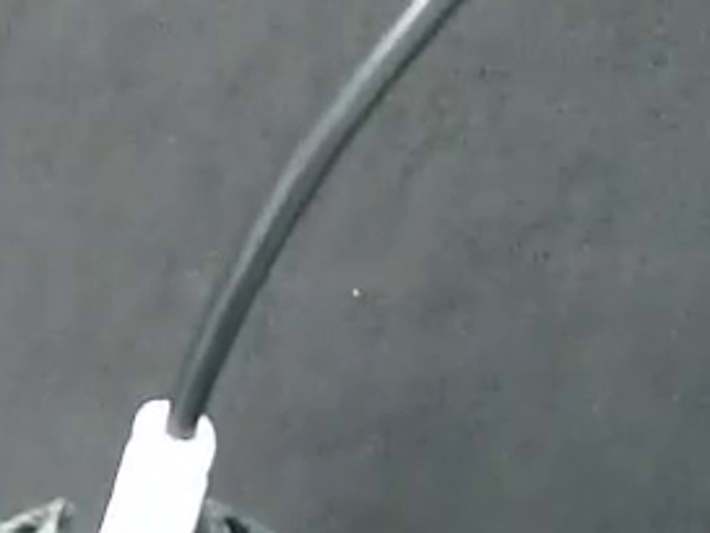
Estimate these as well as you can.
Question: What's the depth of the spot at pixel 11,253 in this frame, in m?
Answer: 0.320 metres

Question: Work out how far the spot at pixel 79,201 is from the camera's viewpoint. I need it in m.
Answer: 0.320 metres

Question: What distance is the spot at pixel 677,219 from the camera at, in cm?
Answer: 30.4 centimetres

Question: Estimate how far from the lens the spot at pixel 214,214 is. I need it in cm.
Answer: 31.6 centimetres

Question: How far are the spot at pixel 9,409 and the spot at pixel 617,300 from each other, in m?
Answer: 0.161 metres

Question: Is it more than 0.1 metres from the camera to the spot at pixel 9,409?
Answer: yes

